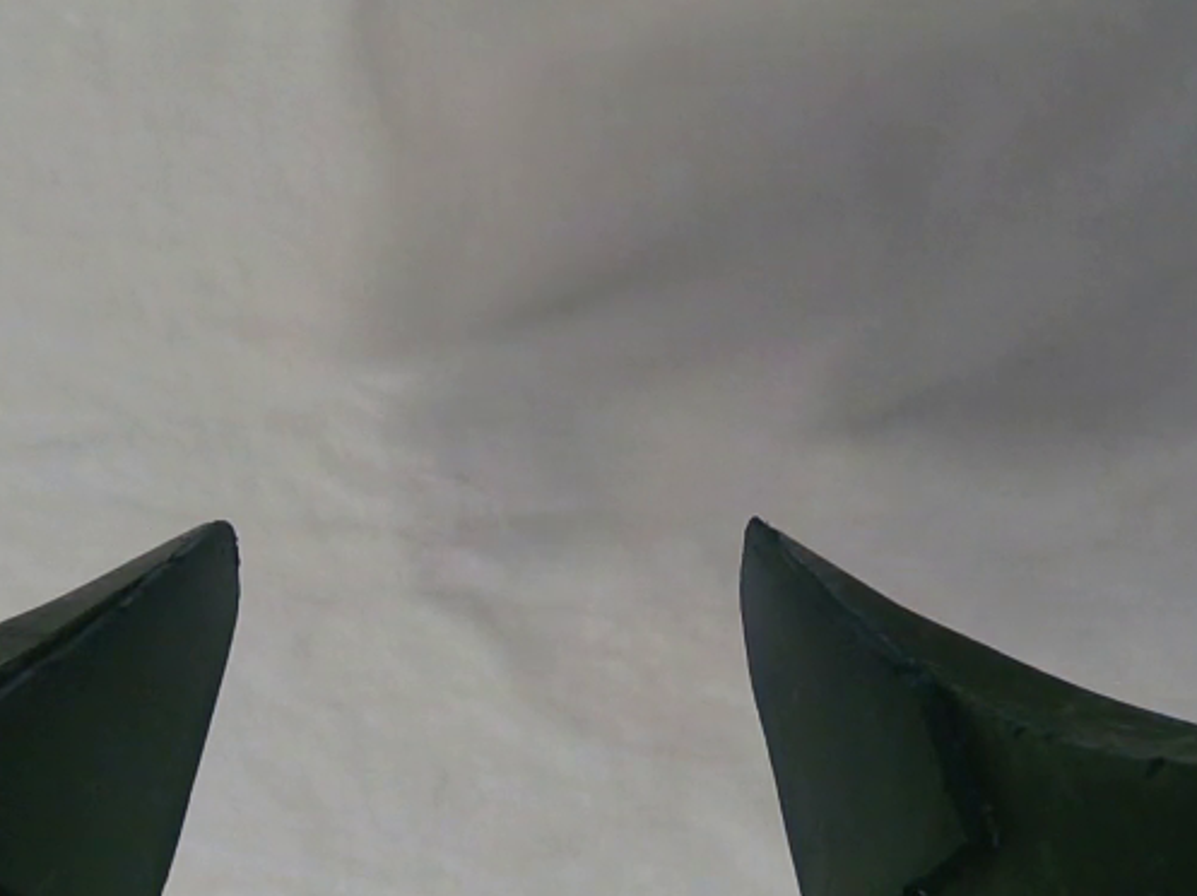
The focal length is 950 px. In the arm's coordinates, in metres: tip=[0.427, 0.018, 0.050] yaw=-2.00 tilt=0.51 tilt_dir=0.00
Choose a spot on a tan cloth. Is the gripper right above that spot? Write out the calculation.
Tan cloth: at (480, 230)
Where the gripper would land: (537, 447)
Offset right in the image ≈ -0.010 m
Offset up in the image ≈ 0.042 m
Image right, in the arm's axes = (cos(yaw), sin(yaw)) = (cos(-2.00), sin(-2.00)) = (-0.416, -0.909)
Image up, in the arm's axes = (-sin(yaw), cos(yaw)) = (0.909, -0.416)
Move = offset right × image right + offset up × image up = -0.010 × (-0.416, -0.909) + 0.042 × (0.909, -0.416) = (0.042, -0.008) m
Target = tip + move = (0.427, 0.018) + (0.042, -0.008) = (0.469, 0.010) m
Length of the move = √(0.042² + (-0.008)²) = 0.043 m
Lined up (within 0.02 m)? 0.043 ≥ 0.02, so no
